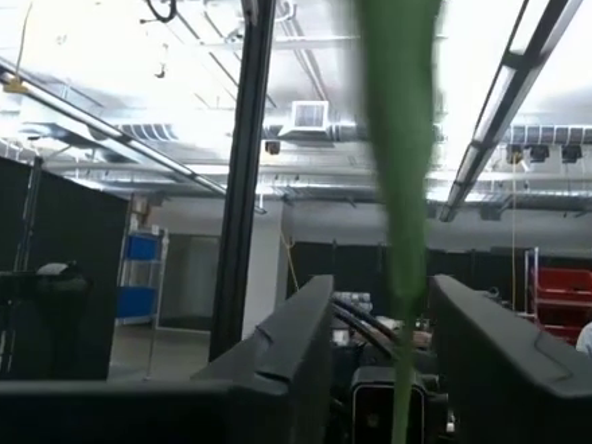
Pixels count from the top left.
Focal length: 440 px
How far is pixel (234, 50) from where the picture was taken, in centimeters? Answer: The depth is 345.2 cm.
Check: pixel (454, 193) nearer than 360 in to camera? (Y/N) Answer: Y
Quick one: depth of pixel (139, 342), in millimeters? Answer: Around 4967 mm.
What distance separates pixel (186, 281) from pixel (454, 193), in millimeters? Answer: Estimated: 3184 mm.
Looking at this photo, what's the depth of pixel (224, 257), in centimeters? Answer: The depth is 65.0 cm.
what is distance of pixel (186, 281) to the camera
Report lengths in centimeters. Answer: 514.8 cm or so.
